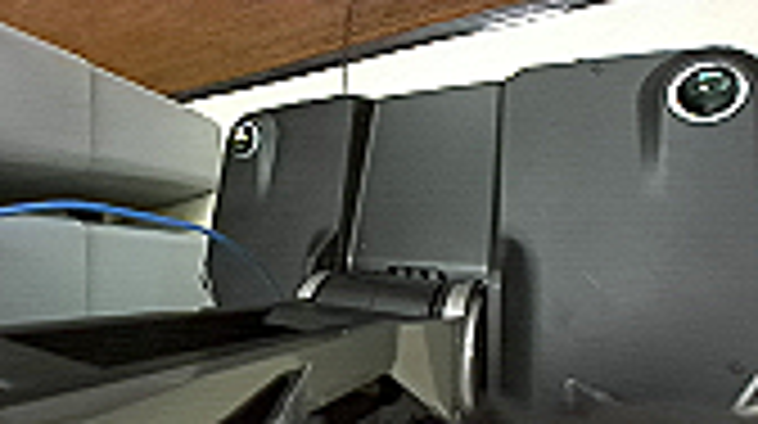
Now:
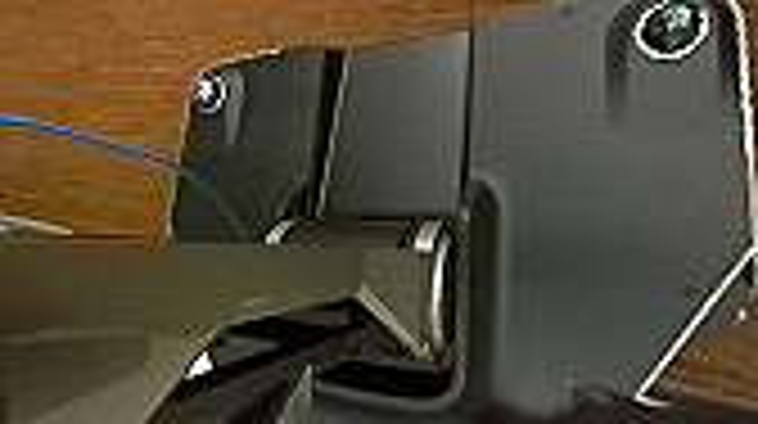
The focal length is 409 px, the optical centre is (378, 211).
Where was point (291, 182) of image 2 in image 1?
[322, 232]
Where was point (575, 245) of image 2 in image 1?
[609, 310]
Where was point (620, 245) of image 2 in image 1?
[657, 312]
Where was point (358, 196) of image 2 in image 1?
[387, 245]
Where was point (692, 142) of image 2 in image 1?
[732, 208]
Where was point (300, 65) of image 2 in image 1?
[331, 114]
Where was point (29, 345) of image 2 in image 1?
out of view
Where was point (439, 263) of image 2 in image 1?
[471, 327]
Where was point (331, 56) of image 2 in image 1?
[362, 105]
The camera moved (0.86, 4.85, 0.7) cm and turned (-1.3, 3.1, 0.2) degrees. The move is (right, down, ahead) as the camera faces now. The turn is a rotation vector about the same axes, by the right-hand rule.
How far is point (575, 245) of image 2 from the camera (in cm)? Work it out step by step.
In image 1: (609, 310)
Lens distortion: small
With the camera's turn undone = (609, 310) rotated by (1.3, -3.1, -0.2) degrees = (580, 297)
Parallax in y = 297 - 245 = 52 px
Pixels from centre = 297 - 211 = 86 px
Depth = (focal length * move down - pixels from centre * move ahead) / parallax = (409 * 4.85 - 86 * 0.7) / 52 = (1983.65 - 60.2) / 52 = 1923.45 / 52 = 37.0 cm
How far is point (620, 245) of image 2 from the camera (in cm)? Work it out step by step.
In image 1: (657, 312)
Lens distortion: small
With the camera's turn undone = (657, 312) rotated by (1.3, -3.1, -0.2) degrees = (625, 298)
Parallax in y = 298 - 245 = 53 px
Pixels from centre = 298 - 211 = 87 px
Depth = (focal length * move down - pixels from centre * move ahead) / parallax = (409 * 4.85 - 87 * 0.7) / 53 = (1983.65 - 60.9) / 53 = 1922.75 / 53 = 36.3 cm
